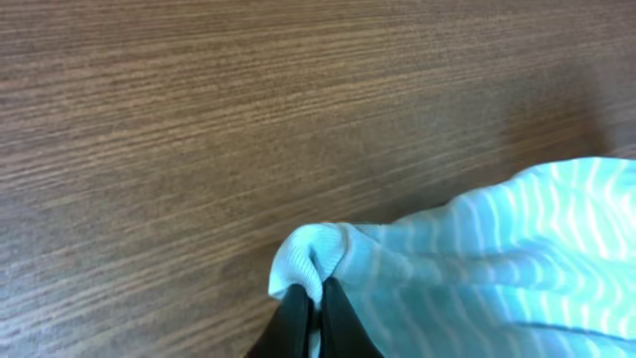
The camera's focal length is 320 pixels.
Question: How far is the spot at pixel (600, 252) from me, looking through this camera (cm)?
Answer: About 13.9 cm from the camera.

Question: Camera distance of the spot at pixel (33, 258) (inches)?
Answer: Roughly 3.5 in.

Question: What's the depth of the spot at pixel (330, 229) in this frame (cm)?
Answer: Somewhere near 11.1 cm.

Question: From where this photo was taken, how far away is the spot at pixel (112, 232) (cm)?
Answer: The spot at pixel (112, 232) sits about 9.5 cm away.

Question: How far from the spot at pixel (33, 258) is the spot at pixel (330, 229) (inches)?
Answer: About 3.4 in apart.

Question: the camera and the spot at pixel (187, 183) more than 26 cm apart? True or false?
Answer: false

